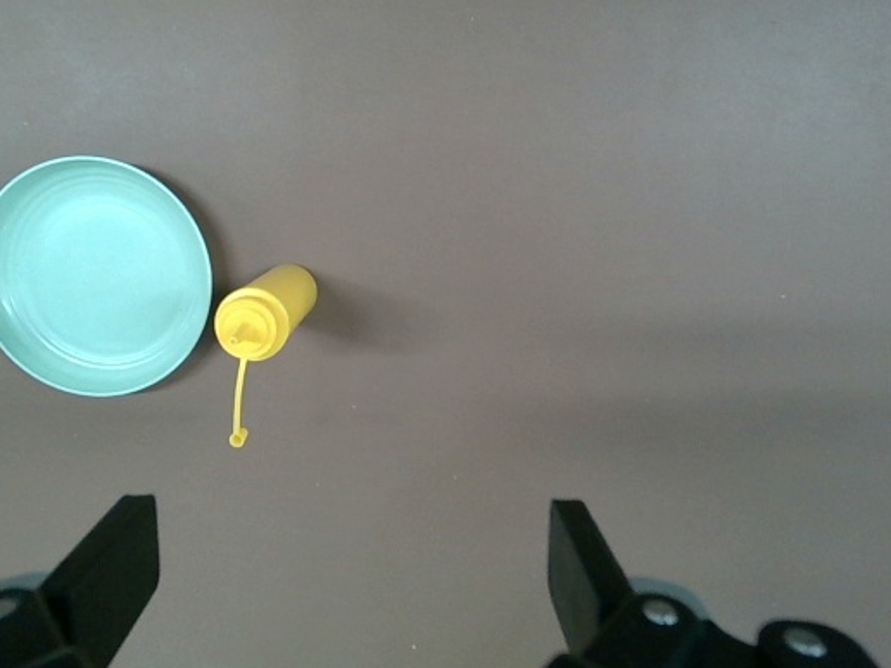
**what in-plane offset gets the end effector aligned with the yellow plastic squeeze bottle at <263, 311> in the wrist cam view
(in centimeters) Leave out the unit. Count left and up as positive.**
[7.3, 0.6]

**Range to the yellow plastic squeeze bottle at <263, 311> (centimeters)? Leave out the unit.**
41.2

